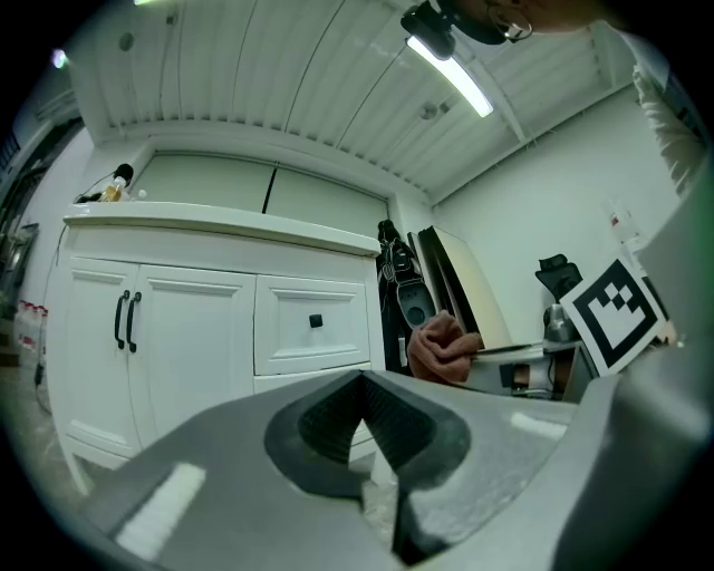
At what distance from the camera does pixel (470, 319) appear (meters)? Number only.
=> 1.560
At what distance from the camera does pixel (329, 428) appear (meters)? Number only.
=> 0.070
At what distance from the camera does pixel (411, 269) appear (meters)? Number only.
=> 1.447
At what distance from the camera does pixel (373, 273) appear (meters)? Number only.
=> 0.531
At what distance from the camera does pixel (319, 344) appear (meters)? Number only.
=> 0.394
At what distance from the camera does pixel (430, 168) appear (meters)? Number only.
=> 2.246
